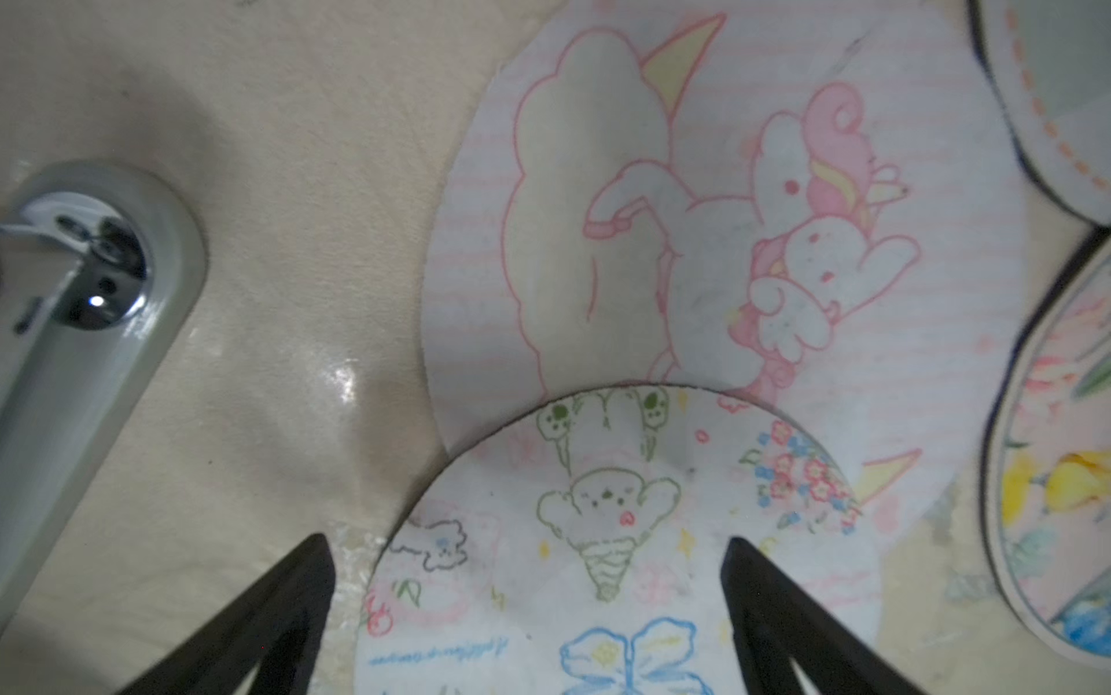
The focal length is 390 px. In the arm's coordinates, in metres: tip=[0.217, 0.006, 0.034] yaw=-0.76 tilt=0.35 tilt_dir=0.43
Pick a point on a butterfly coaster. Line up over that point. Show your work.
Butterfly coaster: at (602, 523)
Going straight down, the gripper lands at: (537, 512)
Error right in the picture ~ 0.020 m
Error up in the picture ~ -0.005 m
Picture right, in the arm's axes = (cos(yaw), sin(yaw)) = (cos(-0.76), sin(-0.76)) = (0.725, -0.689)
Picture up, in the arm's axes = (-sin(yaw), cos(yaw)) = (0.689, 0.725)
Move = error right * picture right + error up * picture up = 0.020 * (0.725, -0.689) + (-0.005) * (0.689, 0.725) = (0.011, -0.017) m
Target = tip + move = (0.217, 0.006) + (0.011, -0.017) = (0.228, -0.011) m
Distance to move = sqrt(0.011**2 + (-0.017)**2) = 0.02025 m
Lined up already (within 0.02 m)? 0.02025 >= 0.02, so no
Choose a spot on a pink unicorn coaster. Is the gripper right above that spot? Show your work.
Pink unicorn coaster: at (661, 211)
Going straight down, the gripper lands at: (537, 512)
Error right in the picture ~ 0.033 m
Error up in the picture ~ 0.081 m
Picture right, in the arm's axes = (cos(yaw), sin(yaw)) = (cos(-0.76), sin(-0.76)) = (0.725, -0.689)
Picture up, in the arm's axes = (-sin(yaw), cos(yaw)) = (0.689, 0.725)
Move = error right * picture right + error up * picture up = 0.033 * (0.725, -0.689) + 0.081 * (0.689, 0.725) = (0.080, 0.036) m
Target = tip + move = (0.217, 0.006) + (0.080, 0.036) = (0.297, 0.042) m
Distance to move = sqrt(0.080**2 + 0.036**2) = 0.088 m
Lined up (within 0.02 m)? 0.088 >= 0.02, so no
